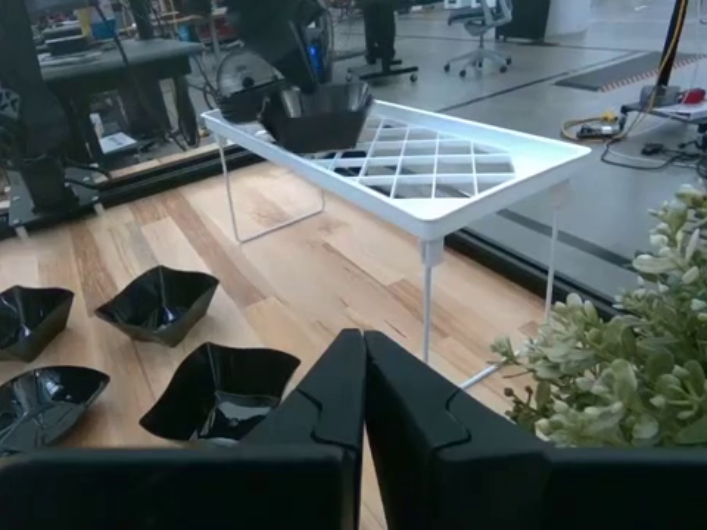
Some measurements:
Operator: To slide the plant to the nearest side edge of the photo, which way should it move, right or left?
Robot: right
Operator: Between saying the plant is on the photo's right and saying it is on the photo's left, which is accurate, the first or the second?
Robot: the first
